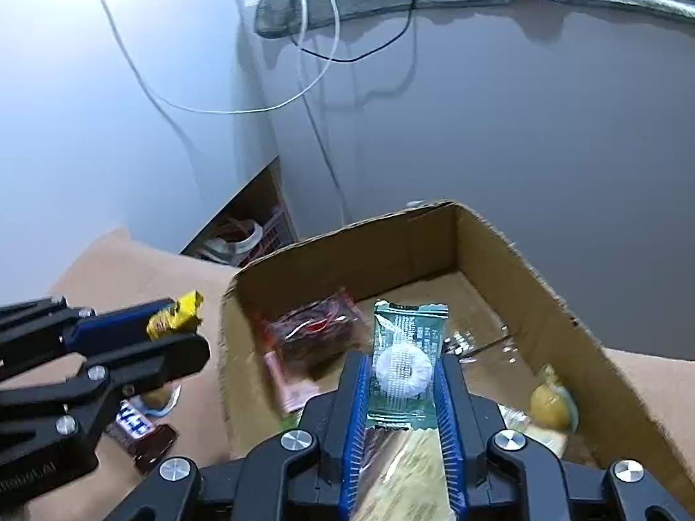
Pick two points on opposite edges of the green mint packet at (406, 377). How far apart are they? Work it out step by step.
True size ~ 4.2 cm
Endpoints: (403, 428), (411, 305)
Size in the image = sqrt((411 - 403)**2 + (428 - 305)**2) = 123 px
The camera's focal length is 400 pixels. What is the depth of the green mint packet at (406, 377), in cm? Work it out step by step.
Distance from the camera = focal length * true size / size in the image = 400 * 4.2 / 123 = 13.7 cm
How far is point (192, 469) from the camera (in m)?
0.066
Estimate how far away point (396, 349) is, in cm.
12.8
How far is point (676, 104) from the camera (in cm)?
41.3
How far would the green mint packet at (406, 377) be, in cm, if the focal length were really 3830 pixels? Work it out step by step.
Distance from the camera = focal length * true size / size in the image = 3830 * 4.2 / 123 = 130.8 cm
